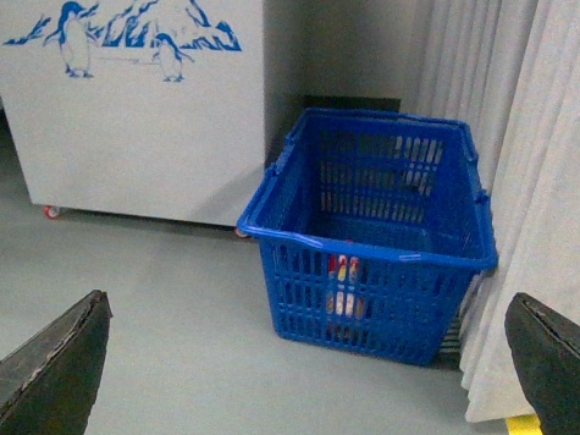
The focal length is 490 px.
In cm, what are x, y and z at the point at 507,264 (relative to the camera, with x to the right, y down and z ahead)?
(25.7, 5.5, 59.1)

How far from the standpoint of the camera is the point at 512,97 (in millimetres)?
649

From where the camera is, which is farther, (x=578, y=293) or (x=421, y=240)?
(x=421, y=240)

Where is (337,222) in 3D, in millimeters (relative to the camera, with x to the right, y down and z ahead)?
(101, 11, 1050)

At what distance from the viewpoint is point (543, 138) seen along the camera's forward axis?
49.9 cm

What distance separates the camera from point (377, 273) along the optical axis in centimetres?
67.8

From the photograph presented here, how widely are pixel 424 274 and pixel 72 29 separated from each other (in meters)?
0.683

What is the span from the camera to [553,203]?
0.492 m

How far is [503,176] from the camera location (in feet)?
2.117

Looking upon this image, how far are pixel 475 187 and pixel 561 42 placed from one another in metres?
0.288

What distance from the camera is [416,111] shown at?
1.313 m

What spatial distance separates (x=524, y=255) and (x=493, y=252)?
75mm

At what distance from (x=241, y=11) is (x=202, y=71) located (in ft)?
0.398

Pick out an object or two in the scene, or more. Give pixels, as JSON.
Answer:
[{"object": "blue basket", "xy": [362, 236]}, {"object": "drink", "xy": [343, 285]}]

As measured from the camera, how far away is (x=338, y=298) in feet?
2.412

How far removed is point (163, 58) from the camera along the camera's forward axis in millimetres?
796

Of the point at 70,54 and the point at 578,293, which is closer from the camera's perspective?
the point at 578,293

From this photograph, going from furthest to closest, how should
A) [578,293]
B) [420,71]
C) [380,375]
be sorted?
[420,71] > [380,375] > [578,293]
